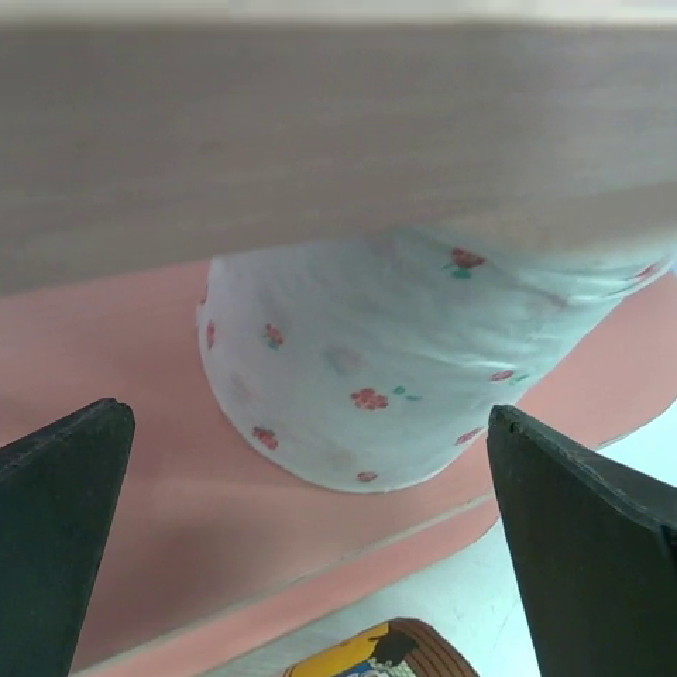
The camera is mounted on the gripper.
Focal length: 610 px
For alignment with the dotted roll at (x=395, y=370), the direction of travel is right.
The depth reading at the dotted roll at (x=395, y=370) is 5.4 inches.
